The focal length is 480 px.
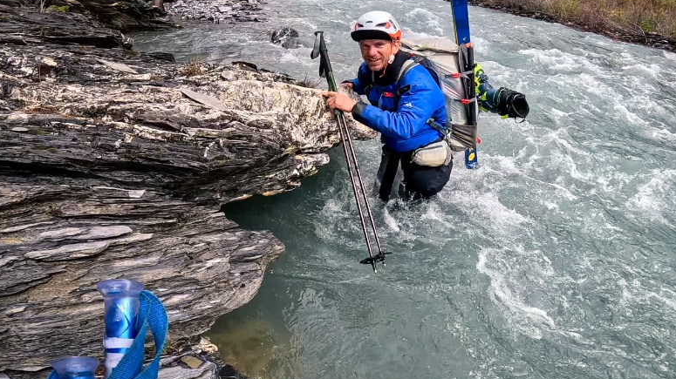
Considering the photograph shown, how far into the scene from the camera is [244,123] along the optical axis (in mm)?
5106

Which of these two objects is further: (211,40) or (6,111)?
(211,40)

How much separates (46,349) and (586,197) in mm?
6291

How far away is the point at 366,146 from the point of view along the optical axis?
7.45m

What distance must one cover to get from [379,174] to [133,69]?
314 centimetres

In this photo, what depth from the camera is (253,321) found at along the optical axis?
4.36m

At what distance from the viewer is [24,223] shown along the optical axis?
3637 mm

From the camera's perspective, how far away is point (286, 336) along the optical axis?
426cm

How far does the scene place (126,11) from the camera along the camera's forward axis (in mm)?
12476

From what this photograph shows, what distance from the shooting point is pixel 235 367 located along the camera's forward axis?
12.8 ft

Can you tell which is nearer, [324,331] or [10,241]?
[10,241]

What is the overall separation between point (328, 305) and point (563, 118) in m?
6.81

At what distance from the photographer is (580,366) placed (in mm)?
3979

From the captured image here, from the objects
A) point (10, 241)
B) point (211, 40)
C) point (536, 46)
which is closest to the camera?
point (10, 241)

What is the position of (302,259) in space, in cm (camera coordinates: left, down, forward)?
(36, 74, 517)

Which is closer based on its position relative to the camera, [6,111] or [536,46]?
[6,111]

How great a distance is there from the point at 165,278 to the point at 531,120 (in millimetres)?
7411

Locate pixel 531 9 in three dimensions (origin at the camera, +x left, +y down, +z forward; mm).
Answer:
(-9491, -8833, 22128)

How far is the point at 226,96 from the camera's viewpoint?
557cm

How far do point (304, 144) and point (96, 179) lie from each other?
2247mm

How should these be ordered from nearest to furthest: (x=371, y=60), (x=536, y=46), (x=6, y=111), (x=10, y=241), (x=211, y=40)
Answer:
(x=10, y=241)
(x=6, y=111)
(x=371, y=60)
(x=211, y=40)
(x=536, y=46)

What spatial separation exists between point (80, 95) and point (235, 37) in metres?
8.88

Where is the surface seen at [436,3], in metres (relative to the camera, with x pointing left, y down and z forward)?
(-5.35, -10.08, 24.82)
